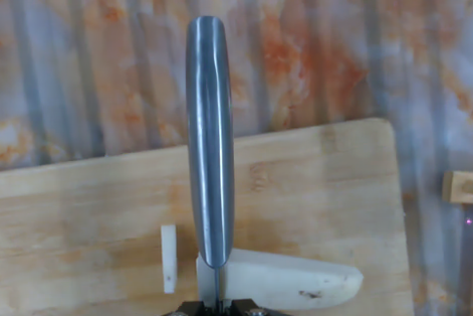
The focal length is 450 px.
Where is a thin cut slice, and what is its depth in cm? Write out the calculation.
Location: (168, 259)
Edges: (168, 225), (170, 293)
Size in pixels = √((170 - 168)² + (293 - 225)²) = 68 px
Real size ≈ 4.6 cm
Distance = focal length × real size / size in pixels = 450 × 4.6 / 68 = 30.4 cm
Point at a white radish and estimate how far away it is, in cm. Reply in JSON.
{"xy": [287, 279], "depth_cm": 25.4}
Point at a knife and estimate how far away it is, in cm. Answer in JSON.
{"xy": [210, 151], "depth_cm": 16.1}
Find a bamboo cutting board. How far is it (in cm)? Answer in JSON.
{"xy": [28, 231], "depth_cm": 31.5}
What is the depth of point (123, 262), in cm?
31.6
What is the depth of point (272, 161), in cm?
30.8
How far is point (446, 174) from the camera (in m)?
0.321
